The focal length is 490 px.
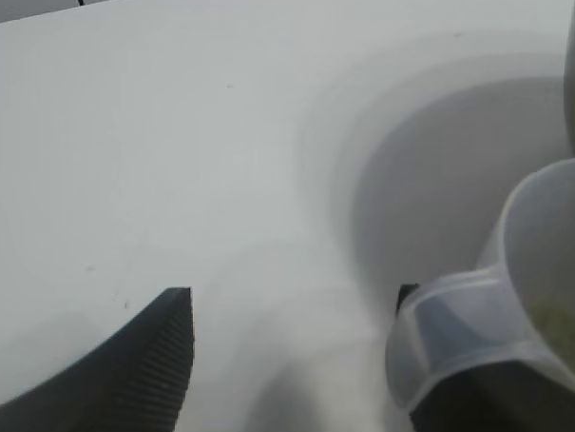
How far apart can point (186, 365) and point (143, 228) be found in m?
0.108

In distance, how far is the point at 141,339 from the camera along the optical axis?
0.094 m

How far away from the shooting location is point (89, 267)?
0.665ft

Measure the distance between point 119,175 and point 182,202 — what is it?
0.039 meters

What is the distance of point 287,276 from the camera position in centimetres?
19.3

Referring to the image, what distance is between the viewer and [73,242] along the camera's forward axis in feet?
0.696

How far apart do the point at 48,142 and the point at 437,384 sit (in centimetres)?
23.4

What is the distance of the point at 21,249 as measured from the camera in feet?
0.693

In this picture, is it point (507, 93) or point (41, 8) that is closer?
point (507, 93)

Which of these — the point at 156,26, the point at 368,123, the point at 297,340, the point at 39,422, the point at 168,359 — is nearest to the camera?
the point at 39,422

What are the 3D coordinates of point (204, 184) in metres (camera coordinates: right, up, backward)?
(-0.039, 0.015, -0.230)

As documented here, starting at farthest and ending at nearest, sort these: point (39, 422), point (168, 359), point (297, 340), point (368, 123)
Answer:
point (368, 123)
point (297, 340)
point (168, 359)
point (39, 422)

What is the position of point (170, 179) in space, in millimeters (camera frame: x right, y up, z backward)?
(-55, 17, -233)

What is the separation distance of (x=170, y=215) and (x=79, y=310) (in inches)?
2.10

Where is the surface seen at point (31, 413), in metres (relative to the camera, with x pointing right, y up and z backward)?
(-0.035, -0.027, -0.070)

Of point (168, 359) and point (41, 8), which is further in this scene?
point (41, 8)

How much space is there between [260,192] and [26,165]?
120 millimetres

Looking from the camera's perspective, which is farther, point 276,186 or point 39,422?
point 276,186

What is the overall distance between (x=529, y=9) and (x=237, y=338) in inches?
11.05

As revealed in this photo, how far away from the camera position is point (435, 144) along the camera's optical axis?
9.25 inches

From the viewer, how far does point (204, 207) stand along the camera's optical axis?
220mm

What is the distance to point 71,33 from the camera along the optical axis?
33.0 cm

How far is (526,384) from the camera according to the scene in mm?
77
